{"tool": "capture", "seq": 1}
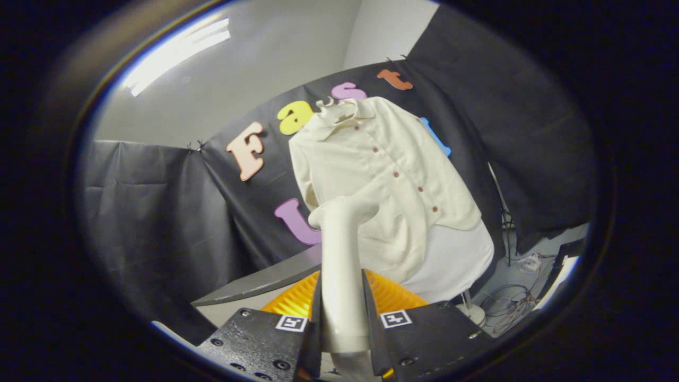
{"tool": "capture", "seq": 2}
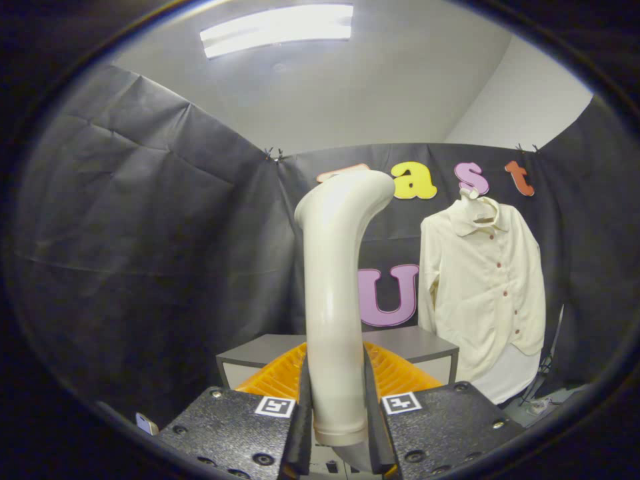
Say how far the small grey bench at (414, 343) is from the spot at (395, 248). Looks like 54.5 cm.
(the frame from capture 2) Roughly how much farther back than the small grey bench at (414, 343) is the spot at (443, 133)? Roughly 193.3 cm farther from the camera.
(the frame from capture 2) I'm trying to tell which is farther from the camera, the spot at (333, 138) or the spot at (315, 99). The spot at (333, 138) is the farther one.
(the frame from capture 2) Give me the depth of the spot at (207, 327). Its depth is about 54.2 cm.
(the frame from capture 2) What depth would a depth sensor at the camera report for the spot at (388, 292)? 85.5 cm from the camera.
